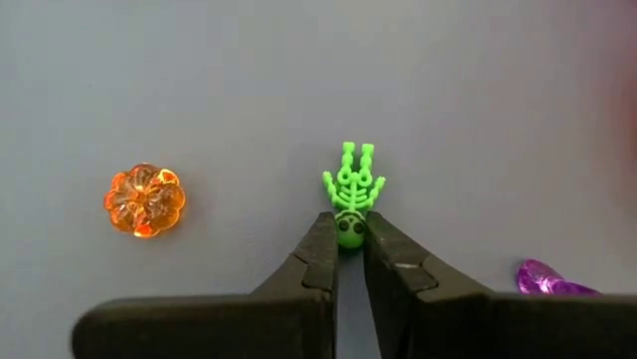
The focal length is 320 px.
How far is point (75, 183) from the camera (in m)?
0.103
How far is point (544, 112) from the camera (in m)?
0.124
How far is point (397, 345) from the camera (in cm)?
7.1
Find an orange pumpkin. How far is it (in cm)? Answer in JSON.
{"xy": [146, 199], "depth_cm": 9.7}
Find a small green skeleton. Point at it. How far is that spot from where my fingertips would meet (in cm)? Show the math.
Where the fingertips would meet: at (349, 232), depth ~ 10.9 cm
Small green skeleton: at (350, 189), depth ~ 10.4 cm
Forward = object depth - fingertip depth = 10.4 - 10.9 = -0.5 cm
Right of the fingertips ~ 0.0 cm
Down from the fingertips ~ -1.4 cm
Straight-line distance = sqrt(forward**2 + right**2 + down**2) = sqrt((-0.5)**2 + 0.0**2 + (-1.4)**2) = 1.5 cm
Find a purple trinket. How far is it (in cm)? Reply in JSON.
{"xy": [547, 277], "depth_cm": 10.5}
